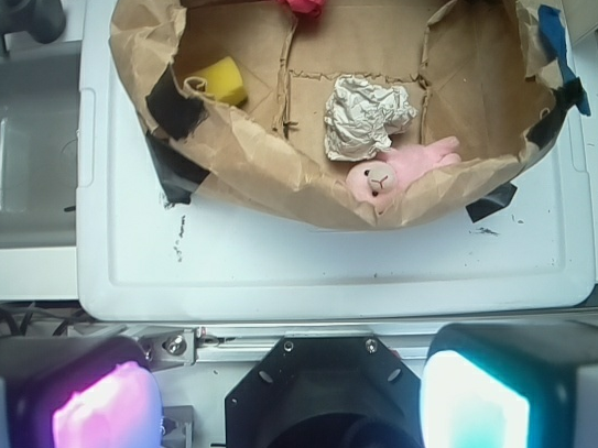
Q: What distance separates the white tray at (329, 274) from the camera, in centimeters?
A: Approximately 28.3 cm
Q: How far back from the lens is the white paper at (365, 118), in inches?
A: Approximately 9.2 in
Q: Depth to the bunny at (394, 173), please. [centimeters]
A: Approximately 24.9 cm
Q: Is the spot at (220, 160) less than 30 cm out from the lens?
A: Yes
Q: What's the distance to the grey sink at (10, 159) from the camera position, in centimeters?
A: Approximately 35.9 cm
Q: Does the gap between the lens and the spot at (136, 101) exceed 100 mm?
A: Yes
